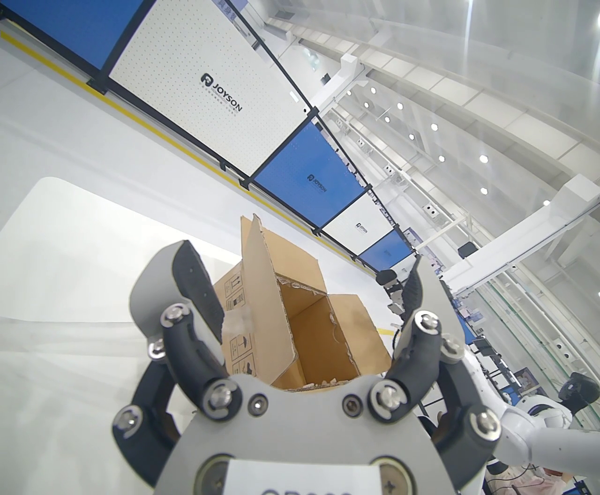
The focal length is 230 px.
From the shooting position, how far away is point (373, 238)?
413.1cm

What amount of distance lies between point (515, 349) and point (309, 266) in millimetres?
8058

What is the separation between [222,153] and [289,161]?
2.511 ft

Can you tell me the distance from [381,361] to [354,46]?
26.792ft

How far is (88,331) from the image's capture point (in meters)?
0.31

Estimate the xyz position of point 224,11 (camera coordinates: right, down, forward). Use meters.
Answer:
(-0.648, -1.892, 1.660)

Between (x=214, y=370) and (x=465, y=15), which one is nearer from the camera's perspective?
(x=214, y=370)

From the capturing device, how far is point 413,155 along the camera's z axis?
22.691 feet

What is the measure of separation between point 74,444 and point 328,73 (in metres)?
7.97

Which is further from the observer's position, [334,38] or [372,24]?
[334,38]

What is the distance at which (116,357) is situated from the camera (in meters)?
0.32

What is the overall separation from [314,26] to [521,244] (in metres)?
8.10

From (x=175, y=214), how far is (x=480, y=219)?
23.396 ft

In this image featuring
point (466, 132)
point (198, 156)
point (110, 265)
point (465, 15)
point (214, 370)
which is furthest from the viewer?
point (466, 132)

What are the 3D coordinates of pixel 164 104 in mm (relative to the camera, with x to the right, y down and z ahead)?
(-1252, -1275, 1914)

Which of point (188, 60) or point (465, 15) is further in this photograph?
point (465, 15)

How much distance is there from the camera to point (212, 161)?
7.938ft

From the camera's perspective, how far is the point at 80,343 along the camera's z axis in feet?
0.97

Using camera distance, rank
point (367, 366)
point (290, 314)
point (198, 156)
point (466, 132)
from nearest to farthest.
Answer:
point (367, 366) < point (290, 314) < point (198, 156) < point (466, 132)

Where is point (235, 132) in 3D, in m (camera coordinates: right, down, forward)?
(-0.711, -1.176, 2.246)

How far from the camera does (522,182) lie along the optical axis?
472.7cm

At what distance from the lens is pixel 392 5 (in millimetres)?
4481

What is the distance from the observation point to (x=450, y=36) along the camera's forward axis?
4057 mm
